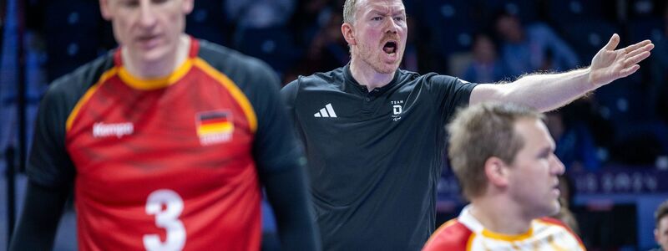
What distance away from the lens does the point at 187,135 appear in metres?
4.98

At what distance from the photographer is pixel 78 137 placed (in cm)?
499

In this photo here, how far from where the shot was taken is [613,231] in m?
17.2

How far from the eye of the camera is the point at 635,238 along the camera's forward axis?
56.4ft

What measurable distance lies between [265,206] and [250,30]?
590 cm

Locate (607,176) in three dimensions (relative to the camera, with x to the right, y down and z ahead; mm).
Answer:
(2416, 454, 17203)

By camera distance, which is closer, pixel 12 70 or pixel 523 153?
pixel 523 153

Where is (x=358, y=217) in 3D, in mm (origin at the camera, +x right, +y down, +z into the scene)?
(108, 406, 8562)

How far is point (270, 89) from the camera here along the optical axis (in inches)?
199

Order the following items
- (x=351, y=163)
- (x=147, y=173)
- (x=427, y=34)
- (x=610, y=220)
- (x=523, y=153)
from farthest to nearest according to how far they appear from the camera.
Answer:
(x=427, y=34) > (x=610, y=220) > (x=351, y=163) > (x=523, y=153) > (x=147, y=173)

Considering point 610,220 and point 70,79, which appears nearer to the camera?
point 70,79

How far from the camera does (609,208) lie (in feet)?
55.8

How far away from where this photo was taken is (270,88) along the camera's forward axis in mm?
5070

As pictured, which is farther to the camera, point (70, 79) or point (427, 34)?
point (427, 34)

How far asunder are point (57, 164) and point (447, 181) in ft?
39.4

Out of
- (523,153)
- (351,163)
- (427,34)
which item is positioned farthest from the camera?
(427,34)

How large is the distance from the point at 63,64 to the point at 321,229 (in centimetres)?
1148

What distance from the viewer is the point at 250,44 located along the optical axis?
2133 centimetres

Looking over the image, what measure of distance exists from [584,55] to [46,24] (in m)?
6.00

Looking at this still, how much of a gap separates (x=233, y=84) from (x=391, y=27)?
431cm

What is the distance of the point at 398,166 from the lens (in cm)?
858

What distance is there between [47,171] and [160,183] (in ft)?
0.98

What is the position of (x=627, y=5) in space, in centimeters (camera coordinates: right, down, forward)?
(355, -145, 2356)
